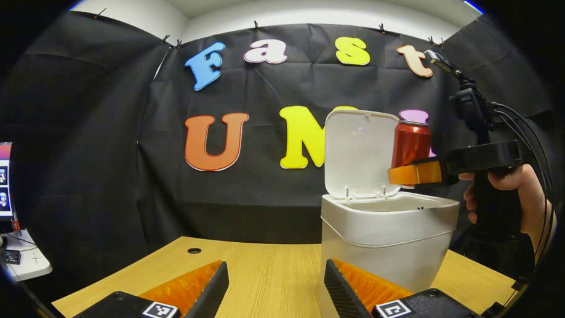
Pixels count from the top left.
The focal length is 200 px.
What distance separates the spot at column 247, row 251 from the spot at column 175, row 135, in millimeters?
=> 625 mm
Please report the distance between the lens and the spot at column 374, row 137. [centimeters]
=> 36.4 cm
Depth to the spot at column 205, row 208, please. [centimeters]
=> 71.3 cm
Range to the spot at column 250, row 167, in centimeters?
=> 75.0 cm
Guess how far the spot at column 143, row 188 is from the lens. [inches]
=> 27.4 in
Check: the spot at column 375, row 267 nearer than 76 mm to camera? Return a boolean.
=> false
